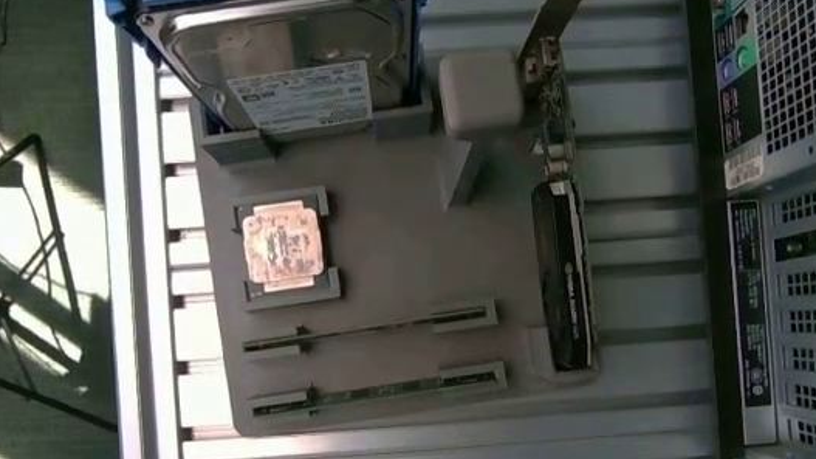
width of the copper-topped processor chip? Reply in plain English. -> Around 1.7 inches, I'd say.
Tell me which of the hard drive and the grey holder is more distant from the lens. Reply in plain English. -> the grey holder
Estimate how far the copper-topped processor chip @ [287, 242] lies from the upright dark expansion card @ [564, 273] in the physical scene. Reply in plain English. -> roughly 6.1 inches
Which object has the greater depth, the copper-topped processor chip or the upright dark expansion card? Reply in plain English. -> The copper-topped processor chip is further away.
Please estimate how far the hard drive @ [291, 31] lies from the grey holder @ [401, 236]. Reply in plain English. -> About 5.8 inches.
